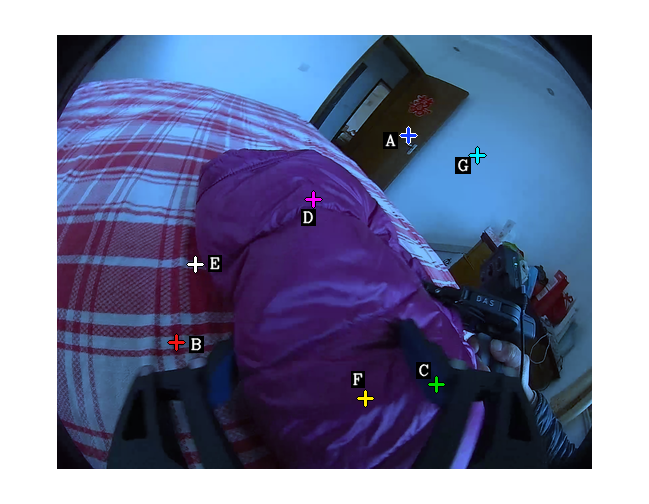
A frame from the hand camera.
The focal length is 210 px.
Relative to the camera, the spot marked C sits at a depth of 0.064 m.
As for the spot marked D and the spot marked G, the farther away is the spot marked G.
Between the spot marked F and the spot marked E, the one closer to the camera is the spot marked F.
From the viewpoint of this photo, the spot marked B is 0.082 m away.
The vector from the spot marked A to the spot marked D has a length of 2.599 m.
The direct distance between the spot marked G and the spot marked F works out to 2.355 m.
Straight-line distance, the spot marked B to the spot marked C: 0.126 m.
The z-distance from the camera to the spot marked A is 1.987 m.
